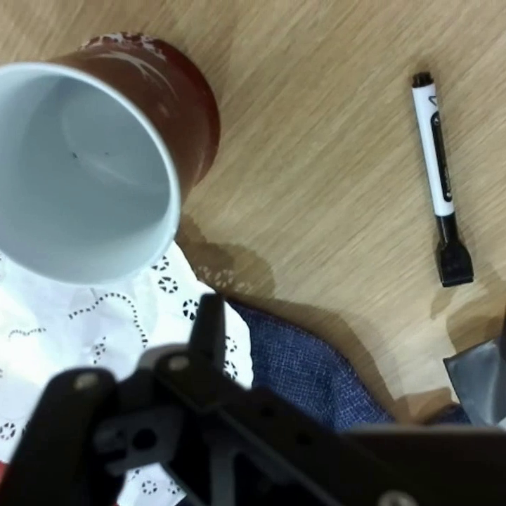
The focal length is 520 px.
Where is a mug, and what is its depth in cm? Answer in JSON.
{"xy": [75, 134], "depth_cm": 27.8}
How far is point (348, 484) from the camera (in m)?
0.073
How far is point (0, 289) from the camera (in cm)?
32.3
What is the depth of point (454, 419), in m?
0.340
